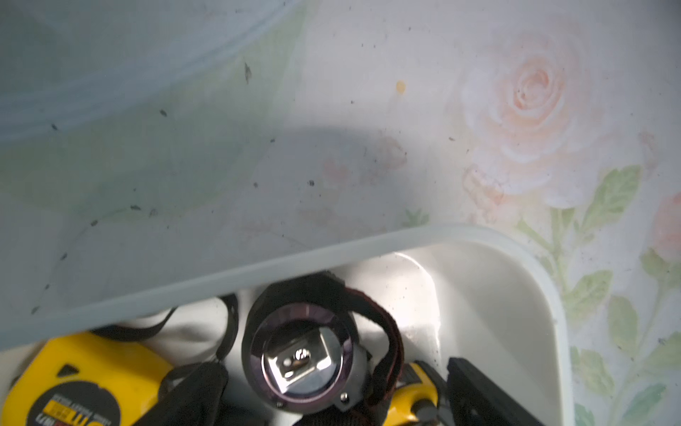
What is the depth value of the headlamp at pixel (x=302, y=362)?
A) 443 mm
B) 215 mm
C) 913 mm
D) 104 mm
D)

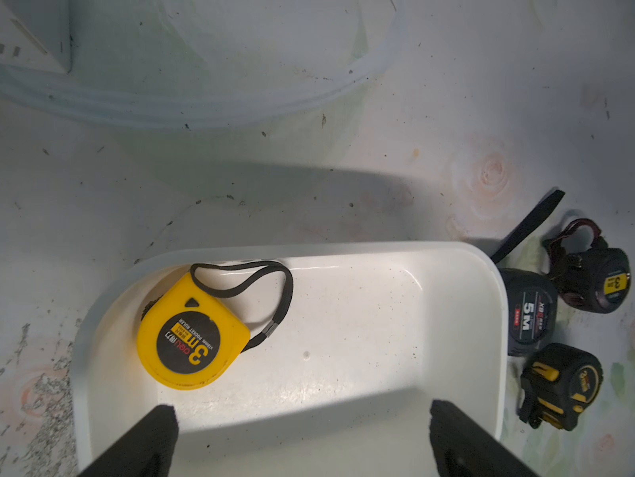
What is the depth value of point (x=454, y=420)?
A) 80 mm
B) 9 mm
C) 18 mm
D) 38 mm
A)

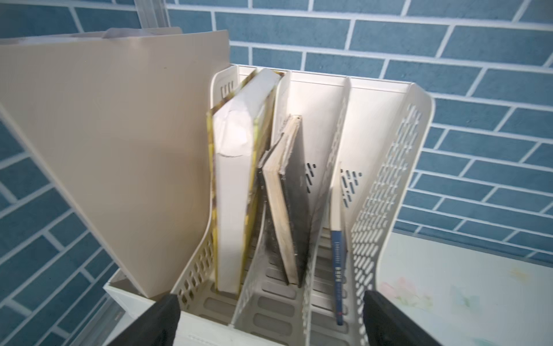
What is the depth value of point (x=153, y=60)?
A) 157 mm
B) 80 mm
A)

